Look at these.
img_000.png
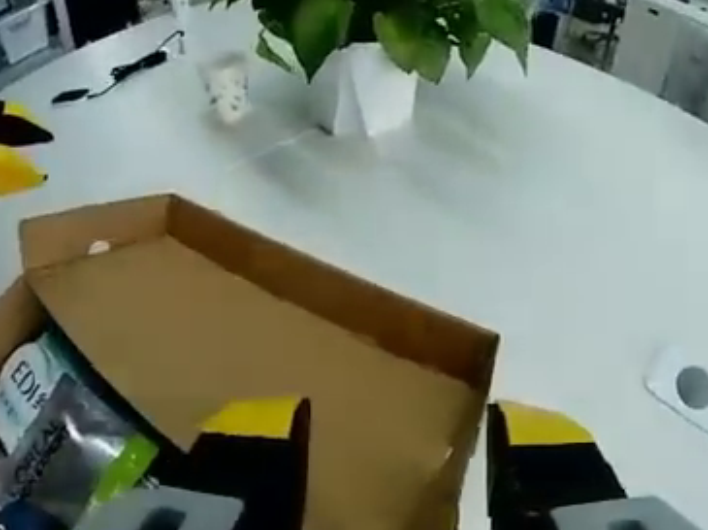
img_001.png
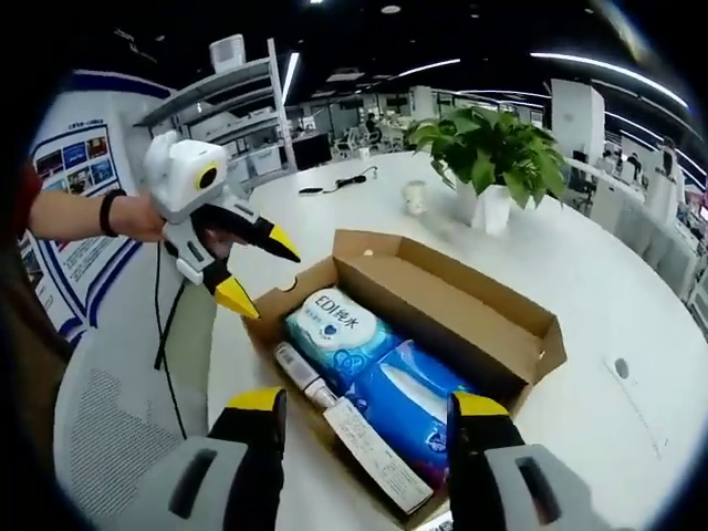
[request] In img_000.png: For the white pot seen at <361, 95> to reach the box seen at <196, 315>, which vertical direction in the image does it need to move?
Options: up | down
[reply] down
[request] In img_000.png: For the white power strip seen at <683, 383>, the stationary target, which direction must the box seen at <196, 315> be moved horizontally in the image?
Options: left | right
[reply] right
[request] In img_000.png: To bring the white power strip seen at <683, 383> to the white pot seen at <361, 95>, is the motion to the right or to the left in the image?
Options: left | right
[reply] left
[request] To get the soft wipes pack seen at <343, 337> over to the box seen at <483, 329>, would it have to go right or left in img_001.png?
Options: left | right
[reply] right
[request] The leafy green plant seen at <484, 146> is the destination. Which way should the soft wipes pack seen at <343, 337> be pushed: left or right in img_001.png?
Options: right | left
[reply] right
